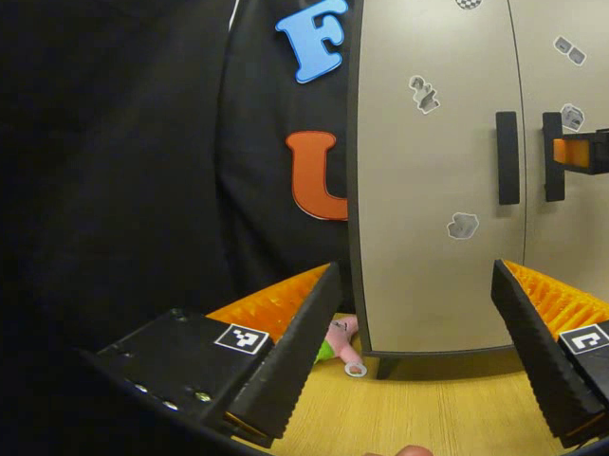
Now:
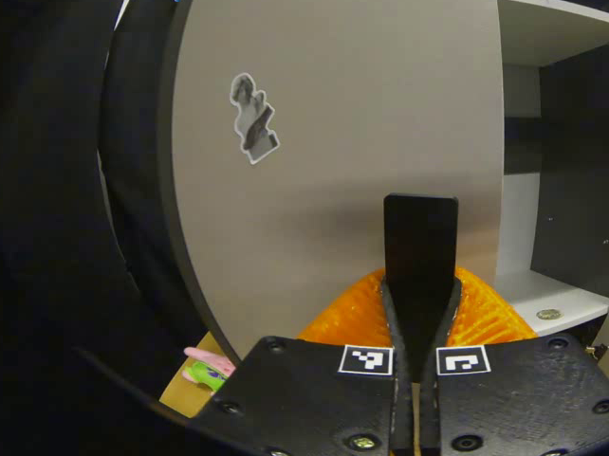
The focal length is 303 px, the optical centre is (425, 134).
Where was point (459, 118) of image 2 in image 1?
[519, 96]
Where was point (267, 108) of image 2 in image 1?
[432, 90]
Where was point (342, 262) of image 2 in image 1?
[466, 168]
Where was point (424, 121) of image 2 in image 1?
[504, 97]
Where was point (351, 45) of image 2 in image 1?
[467, 63]
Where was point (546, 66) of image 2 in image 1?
hidden
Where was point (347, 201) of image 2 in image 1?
[470, 135]
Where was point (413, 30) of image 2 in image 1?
[495, 56]
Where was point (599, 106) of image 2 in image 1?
hidden
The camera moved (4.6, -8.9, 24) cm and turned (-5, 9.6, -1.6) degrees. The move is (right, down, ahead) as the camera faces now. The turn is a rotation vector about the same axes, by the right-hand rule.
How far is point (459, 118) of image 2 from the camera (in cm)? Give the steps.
In image 1: (519, 96)
Lens distortion: too large to triangulate
Depth by eye ≈ 21.6 cm
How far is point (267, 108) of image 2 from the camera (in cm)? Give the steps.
In image 1: (432, 90)
Lens distortion: too large to triangulate
Depth by eye ≈ 19.1 cm
